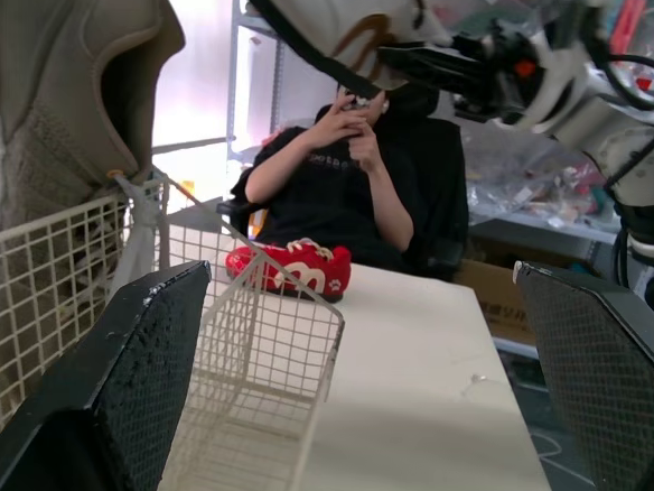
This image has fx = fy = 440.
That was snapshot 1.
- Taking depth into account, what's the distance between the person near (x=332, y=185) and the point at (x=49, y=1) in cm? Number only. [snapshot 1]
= 101.0
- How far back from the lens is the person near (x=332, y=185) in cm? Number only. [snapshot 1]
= 118.5
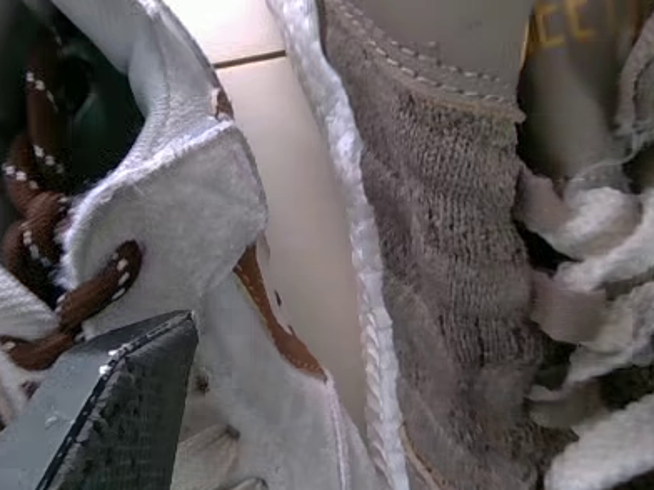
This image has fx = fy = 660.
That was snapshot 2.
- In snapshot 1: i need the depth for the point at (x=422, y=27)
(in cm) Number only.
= 26.2
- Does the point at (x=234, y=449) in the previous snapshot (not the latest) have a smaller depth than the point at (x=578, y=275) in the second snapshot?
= No.
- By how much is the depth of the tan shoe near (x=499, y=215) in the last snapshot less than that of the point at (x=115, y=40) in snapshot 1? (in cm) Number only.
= 10.1
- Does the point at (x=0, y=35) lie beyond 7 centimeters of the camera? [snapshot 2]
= Yes.
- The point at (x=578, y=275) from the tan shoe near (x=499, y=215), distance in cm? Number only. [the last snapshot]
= 1.4
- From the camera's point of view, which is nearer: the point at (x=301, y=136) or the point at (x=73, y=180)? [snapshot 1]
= point at (x=73, y=180)
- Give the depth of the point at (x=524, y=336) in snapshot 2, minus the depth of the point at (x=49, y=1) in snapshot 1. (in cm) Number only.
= -8.5
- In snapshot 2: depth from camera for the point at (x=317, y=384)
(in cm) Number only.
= 15.0
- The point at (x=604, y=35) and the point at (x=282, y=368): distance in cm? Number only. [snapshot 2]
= 8.9
